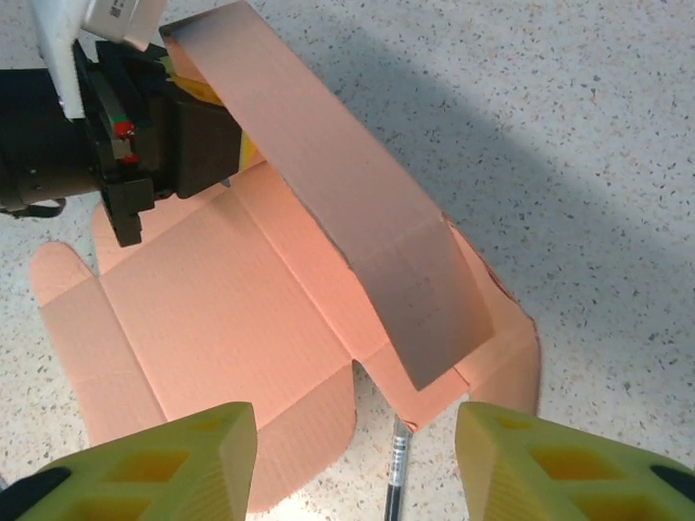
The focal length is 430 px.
How far into the scene is the stick seen at (395, 478), counting from the camera?
=> 9.5 inches
How far is the spot at (509, 484) from me, looking through this camera?
=> 2.5 inches
what is distance of the spot at (637, 110) to the camera
=> 10.4 inches
